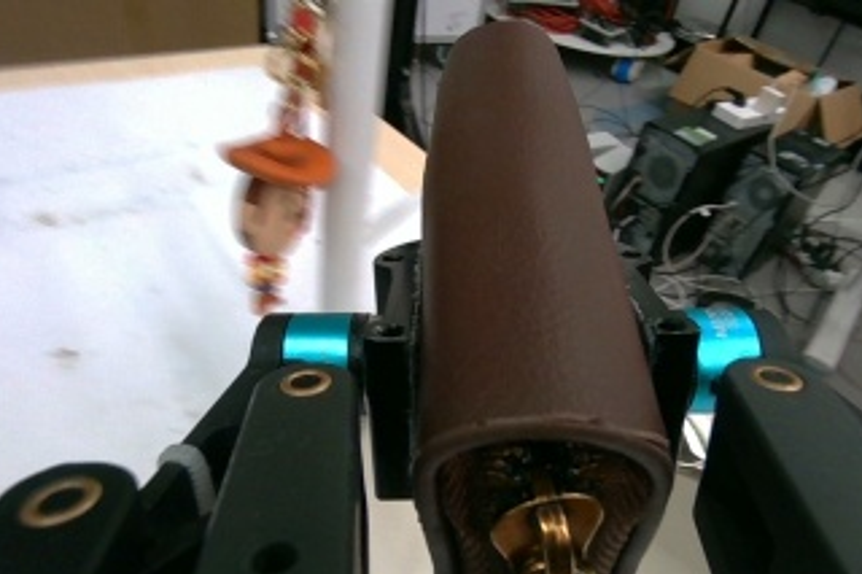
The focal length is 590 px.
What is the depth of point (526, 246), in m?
0.088
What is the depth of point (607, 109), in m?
2.412
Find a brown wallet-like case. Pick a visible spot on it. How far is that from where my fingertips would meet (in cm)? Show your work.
Where the fingertips would meet: pixel (506, 357), depth ≈ 11.2 cm
Brown wallet-like case: pixel (542, 462), depth ≈ 7.2 cm
Forward = object depth − fingertip depth = 7.2 − 11.2 = -4.0 cm
Right of the fingertips ≈ 0.1 cm
Down from the fingertips ≈ 1.1 cm
Distance = √(forward² + right² + down²) = √((-4.0)² + 0.1² + 1.1²) = 4.1 cm
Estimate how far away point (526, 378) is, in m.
0.072
